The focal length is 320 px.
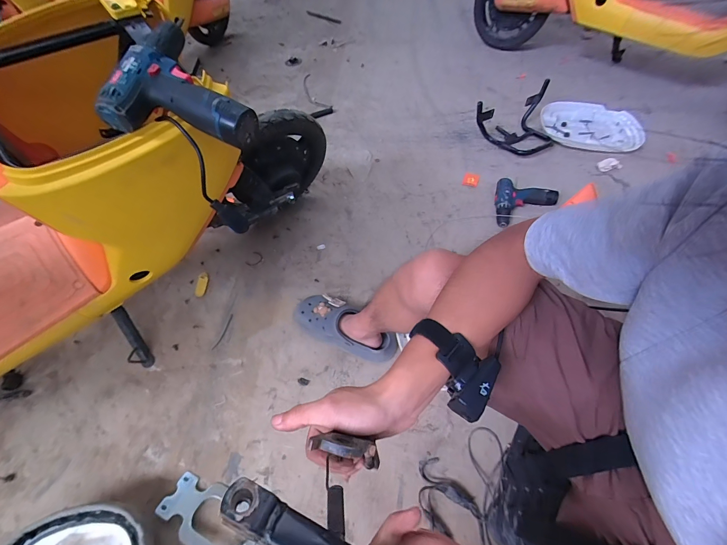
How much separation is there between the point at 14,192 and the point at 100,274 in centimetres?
28.9

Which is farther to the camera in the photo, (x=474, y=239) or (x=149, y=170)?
(x=474, y=239)

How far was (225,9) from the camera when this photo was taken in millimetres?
1639

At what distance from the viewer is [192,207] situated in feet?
1.992

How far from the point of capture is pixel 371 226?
1.038m

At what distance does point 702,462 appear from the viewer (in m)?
0.244

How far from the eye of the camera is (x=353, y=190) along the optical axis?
1.140 m

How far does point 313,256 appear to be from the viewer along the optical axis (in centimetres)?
97.4

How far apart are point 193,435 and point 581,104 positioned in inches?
74.03

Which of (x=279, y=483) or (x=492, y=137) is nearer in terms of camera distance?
(x=279, y=483)

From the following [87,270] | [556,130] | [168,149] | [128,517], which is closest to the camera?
[168,149]

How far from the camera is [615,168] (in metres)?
1.159

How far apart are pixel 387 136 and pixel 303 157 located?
0.503 m

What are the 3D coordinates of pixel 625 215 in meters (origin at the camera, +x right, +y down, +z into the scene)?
(0.213, -0.047, 0.259)

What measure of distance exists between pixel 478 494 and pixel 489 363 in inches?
17.93

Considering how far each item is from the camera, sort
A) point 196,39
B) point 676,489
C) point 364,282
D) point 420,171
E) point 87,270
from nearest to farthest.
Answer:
point 676,489 → point 87,270 → point 364,282 → point 420,171 → point 196,39

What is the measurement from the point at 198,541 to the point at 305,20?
102.82 inches

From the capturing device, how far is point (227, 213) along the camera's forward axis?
20.56 inches

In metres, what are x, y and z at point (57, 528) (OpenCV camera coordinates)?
(-0.544, 0.455, 0.565)

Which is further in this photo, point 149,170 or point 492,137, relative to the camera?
point 492,137

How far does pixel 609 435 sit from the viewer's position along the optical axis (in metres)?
0.380

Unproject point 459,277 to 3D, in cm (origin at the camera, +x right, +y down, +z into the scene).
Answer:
(10.3, 0.5, 34.2)

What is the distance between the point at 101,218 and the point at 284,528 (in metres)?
0.533
